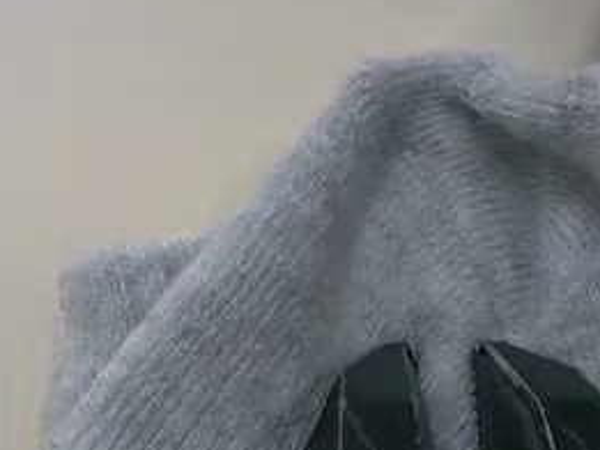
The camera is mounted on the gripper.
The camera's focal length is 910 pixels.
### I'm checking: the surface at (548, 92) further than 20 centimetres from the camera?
No.

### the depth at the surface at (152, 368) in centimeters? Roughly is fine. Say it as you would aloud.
Nine centimetres.

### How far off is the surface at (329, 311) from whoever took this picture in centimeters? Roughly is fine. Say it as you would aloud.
Ten centimetres.

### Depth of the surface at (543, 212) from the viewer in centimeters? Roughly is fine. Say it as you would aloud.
Ten centimetres.

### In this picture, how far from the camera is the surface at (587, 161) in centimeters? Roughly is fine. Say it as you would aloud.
Ten centimetres.

